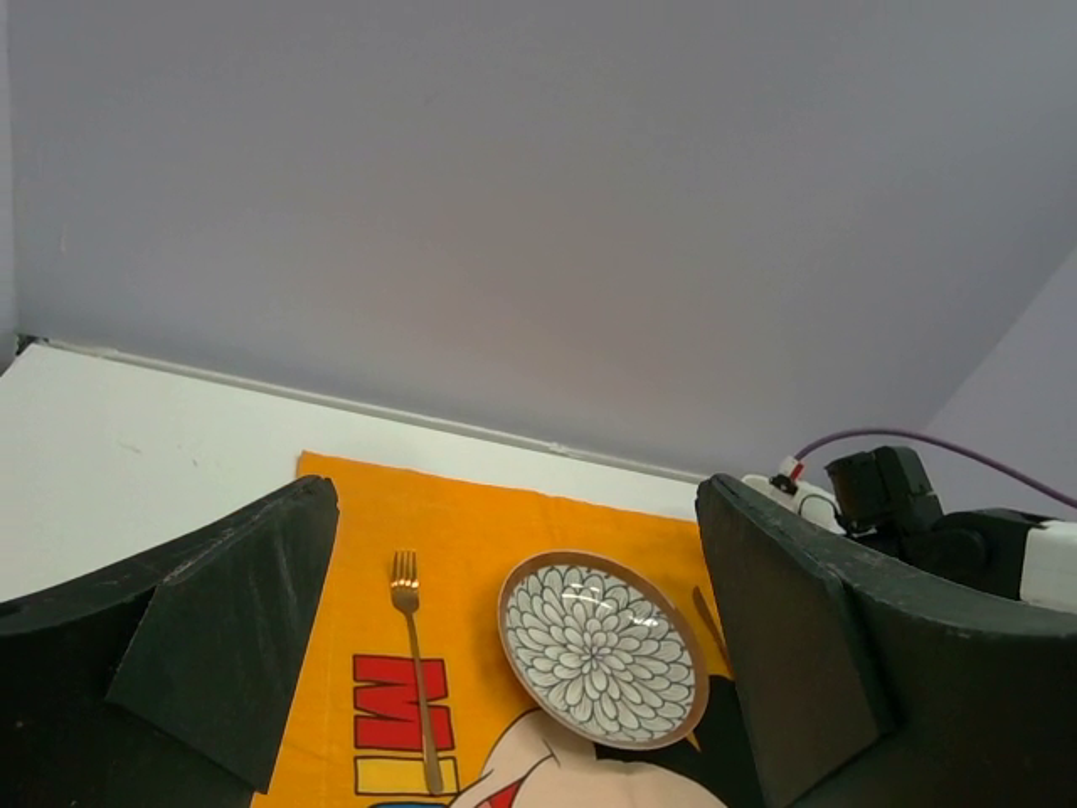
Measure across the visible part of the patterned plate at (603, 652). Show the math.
Real span: about 20.4 cm
Edges: (518, 567), (686, 735)
Span in pixels = sqrt((686 - 518)^2 + (735 - 567)^2) = 238 px
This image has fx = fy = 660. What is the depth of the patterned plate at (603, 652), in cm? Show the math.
Distance from the camera = focal length * real span / span in pixels = 660 * 20.4 / 238 = 56.6 cm
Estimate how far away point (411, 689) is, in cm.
50.8
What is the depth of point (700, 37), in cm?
62.7
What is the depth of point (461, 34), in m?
0.593
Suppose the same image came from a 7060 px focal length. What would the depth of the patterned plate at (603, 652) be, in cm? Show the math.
Distance from the camera = focal length * real span / span in pixels = 7060 * 20.4 / 238 = 605.1 cm
